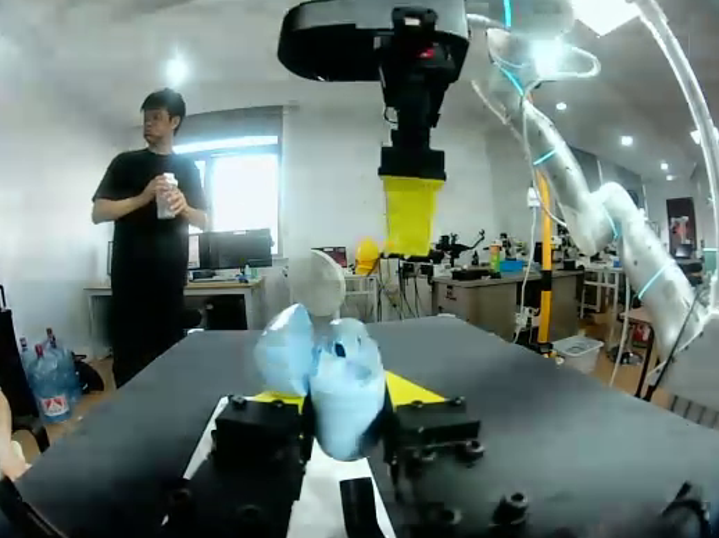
quick q: the surface at <357, 401> under 2 inches from the cam?
a) Yes
b) No
b
What's the distance to the surface at <512, 448> from the camera position?
a) 0.8 inches
b) 8.1 inches
c) 1.7 inches
d) 3.7 inches
b
Checking: how far is the surface at <469, 452> from my camera right now?
a) 1.5 inches
b) 2.6 inches
c) 0.9 inches
d) 4.3 inches
b
